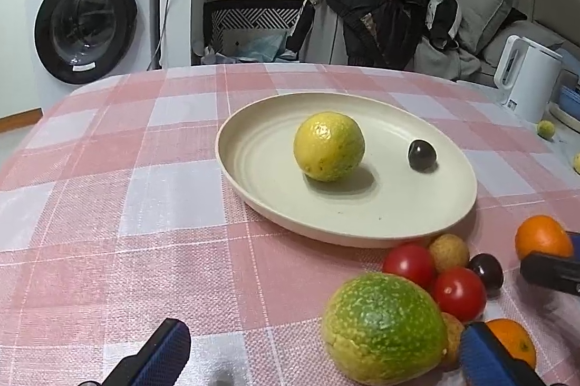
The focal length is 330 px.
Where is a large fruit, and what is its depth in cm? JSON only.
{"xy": [384, 334], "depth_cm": 10.9}
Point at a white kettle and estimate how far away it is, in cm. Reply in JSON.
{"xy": [528, 67], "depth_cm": 67.0}
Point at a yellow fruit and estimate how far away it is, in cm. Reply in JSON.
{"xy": [448, 250], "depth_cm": 17.1}
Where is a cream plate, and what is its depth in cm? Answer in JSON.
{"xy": [384, 203], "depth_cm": 22.6}
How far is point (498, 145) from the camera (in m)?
0.351
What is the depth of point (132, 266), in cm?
16.1
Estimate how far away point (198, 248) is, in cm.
17.8
